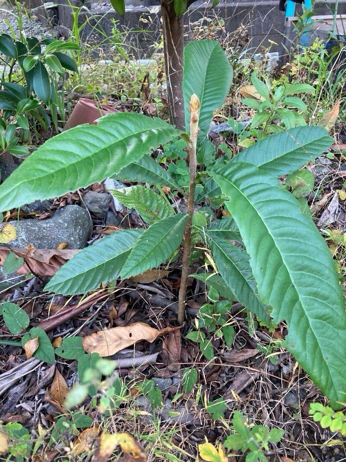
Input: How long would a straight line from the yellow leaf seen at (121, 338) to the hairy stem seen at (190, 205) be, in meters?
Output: 0.284 meters or so.
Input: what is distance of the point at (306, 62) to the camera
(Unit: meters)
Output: Estimated at 1.260 meters.
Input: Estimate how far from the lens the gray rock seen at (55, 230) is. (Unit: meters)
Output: 0.956 meters or so.
